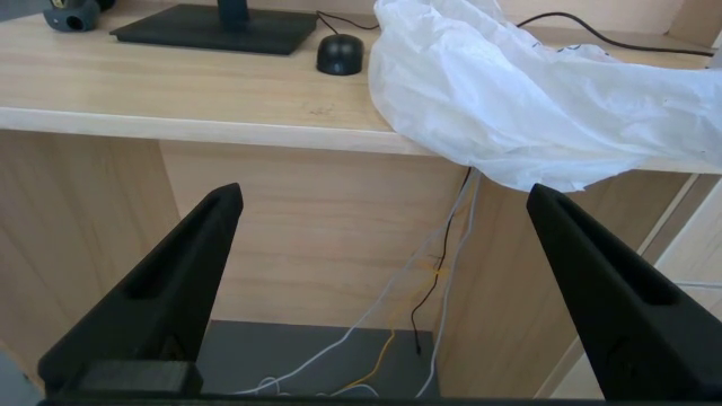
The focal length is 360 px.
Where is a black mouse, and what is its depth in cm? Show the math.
Pixel: (337, 51)
Edge pixels: (317, 54), (362, 54)
Apparent size = 362 - 317 = 45 px
True size ~ 5.0 cm
Distance = focal length * true size / apparent size = 360 * 5.0 / 45 = 40.0 cm
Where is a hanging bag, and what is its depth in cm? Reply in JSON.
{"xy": [530, 91], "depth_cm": 22.1}
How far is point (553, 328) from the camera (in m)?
0.517
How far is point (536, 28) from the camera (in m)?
0.576
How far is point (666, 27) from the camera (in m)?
0.658
